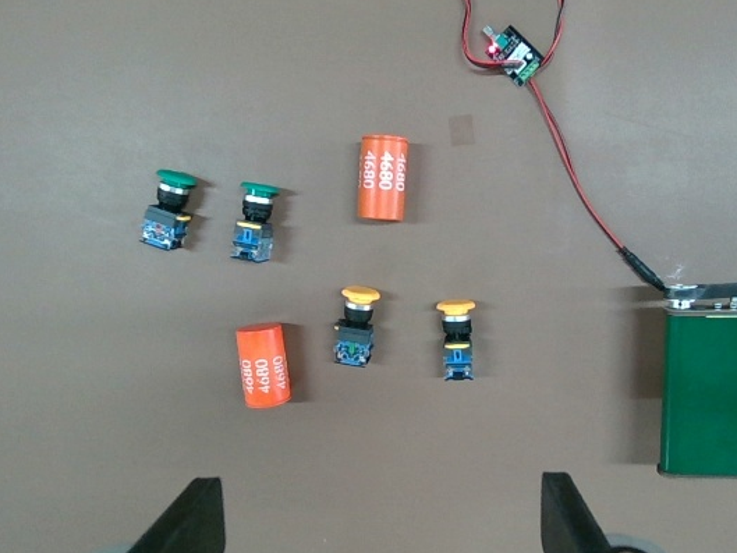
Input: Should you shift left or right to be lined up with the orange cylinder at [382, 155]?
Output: left
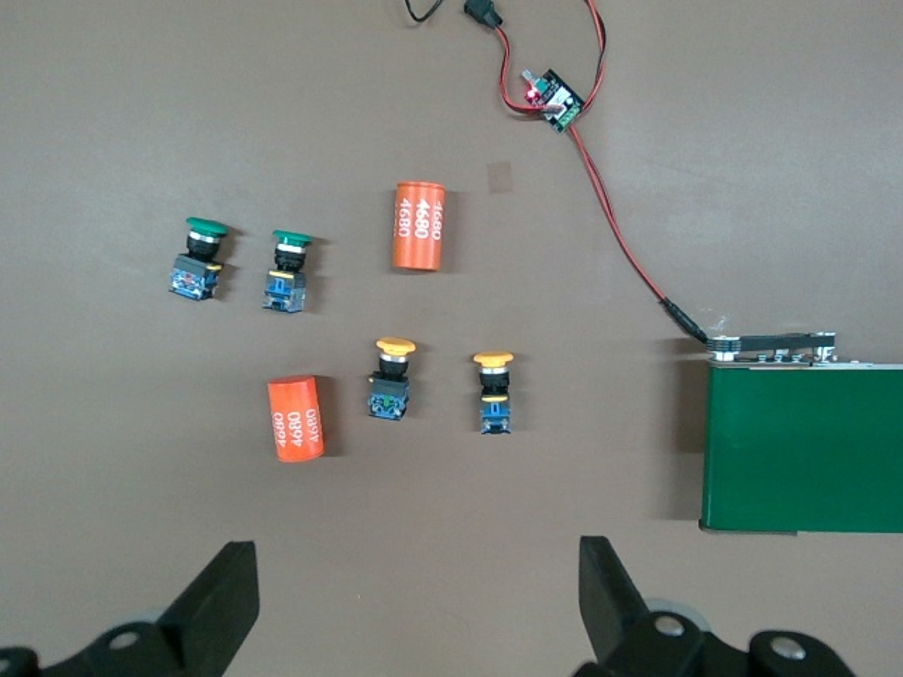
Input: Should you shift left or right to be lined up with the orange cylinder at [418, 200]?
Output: left
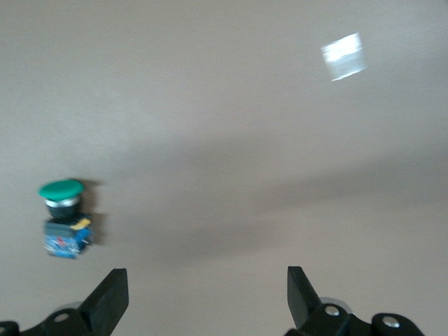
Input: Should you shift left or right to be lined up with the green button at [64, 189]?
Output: left
